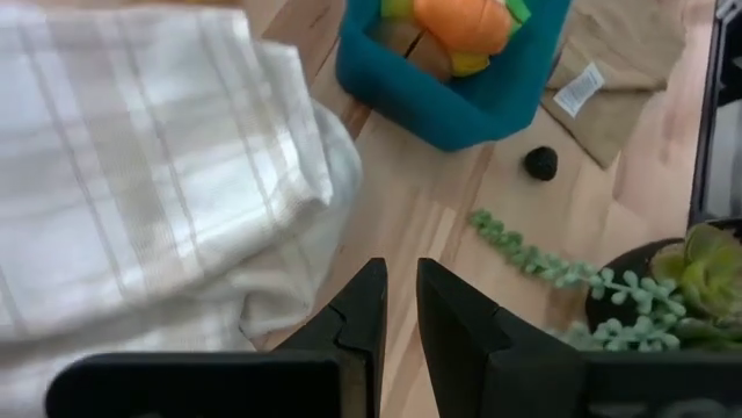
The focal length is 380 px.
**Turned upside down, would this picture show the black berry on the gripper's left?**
yes

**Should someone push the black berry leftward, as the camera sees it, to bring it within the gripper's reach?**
yes

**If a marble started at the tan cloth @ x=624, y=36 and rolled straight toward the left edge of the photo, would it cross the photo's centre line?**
yes

